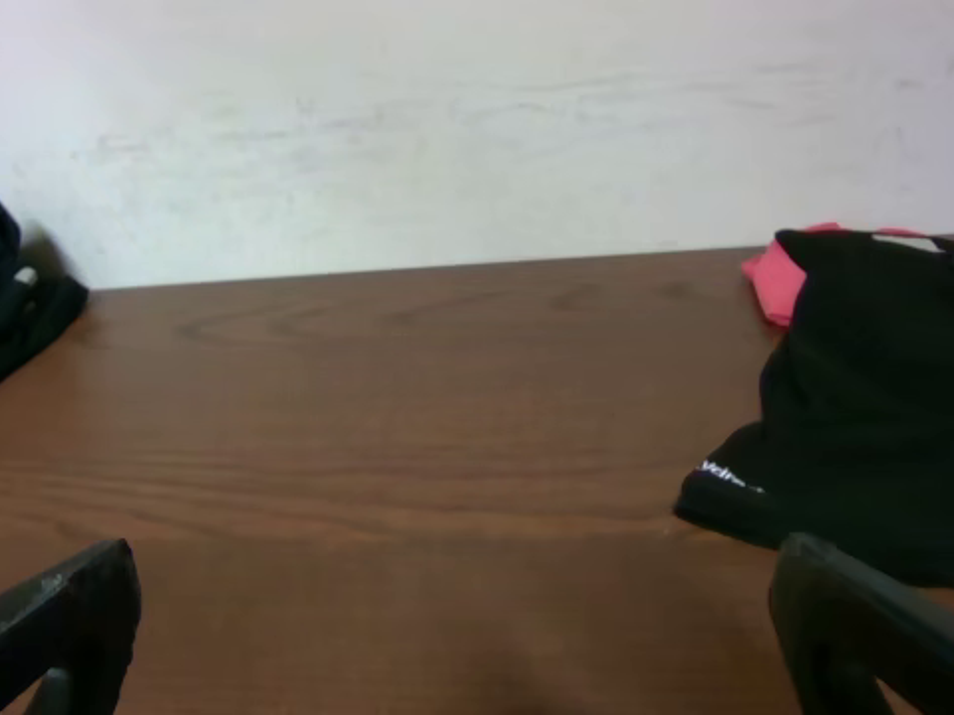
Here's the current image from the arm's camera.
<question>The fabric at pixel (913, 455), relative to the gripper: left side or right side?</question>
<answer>Right</answer>
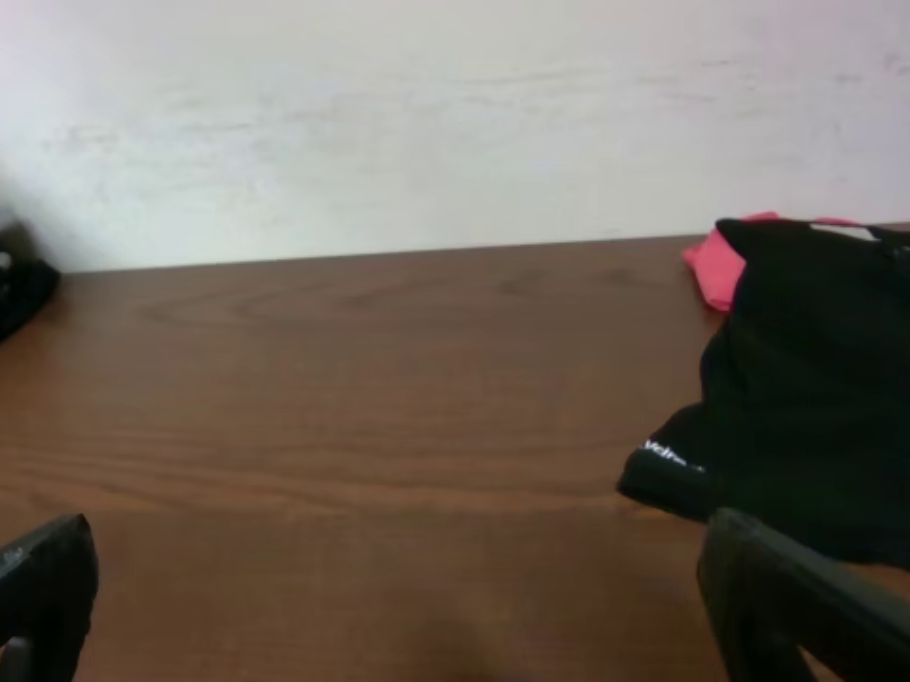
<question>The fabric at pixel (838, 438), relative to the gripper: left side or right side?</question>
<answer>Right</answer>
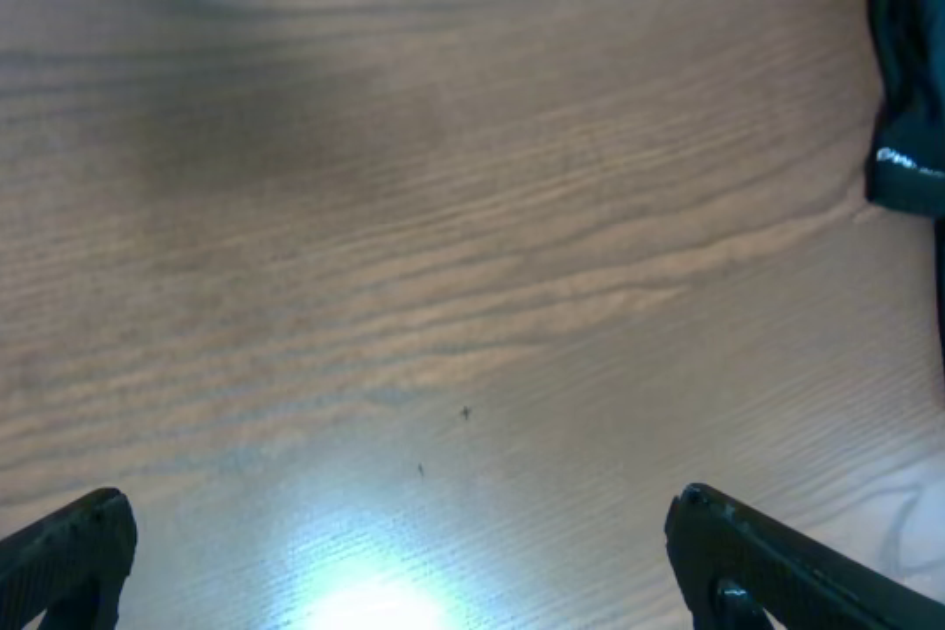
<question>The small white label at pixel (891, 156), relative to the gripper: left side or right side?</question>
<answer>Right</answer>
